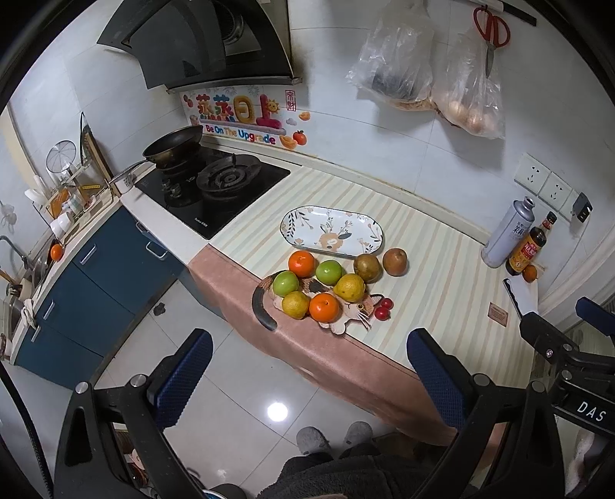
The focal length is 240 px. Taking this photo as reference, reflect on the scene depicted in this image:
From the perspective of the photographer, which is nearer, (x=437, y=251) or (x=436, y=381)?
(x=436, y=381)

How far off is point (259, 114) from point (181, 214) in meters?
0.49

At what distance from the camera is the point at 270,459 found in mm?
851

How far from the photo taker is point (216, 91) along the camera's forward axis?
78.3cm

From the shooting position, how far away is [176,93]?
88.8 cm

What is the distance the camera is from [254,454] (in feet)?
2.83

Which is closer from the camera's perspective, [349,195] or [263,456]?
[349,195]

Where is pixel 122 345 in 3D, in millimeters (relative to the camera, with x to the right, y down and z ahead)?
(-1289, 586, 1167)

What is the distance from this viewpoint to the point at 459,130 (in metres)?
0.44

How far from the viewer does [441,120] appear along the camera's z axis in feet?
1.49

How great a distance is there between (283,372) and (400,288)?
86.3 cm

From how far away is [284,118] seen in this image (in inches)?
29.13

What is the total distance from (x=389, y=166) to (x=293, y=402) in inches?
44.27

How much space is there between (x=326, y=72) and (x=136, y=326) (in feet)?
5.74

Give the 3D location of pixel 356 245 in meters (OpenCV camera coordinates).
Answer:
(0.123, -0.040, 0.609)

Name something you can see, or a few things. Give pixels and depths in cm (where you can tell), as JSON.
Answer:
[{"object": "empty floral oval plate", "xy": [332, 232], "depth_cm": 64.0}, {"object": "cat-shaped board", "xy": [343, 320], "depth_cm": 49.9}, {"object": "pan", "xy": [173, 147]}]

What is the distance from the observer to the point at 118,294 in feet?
3.43

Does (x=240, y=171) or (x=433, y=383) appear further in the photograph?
(x=240, y=171)
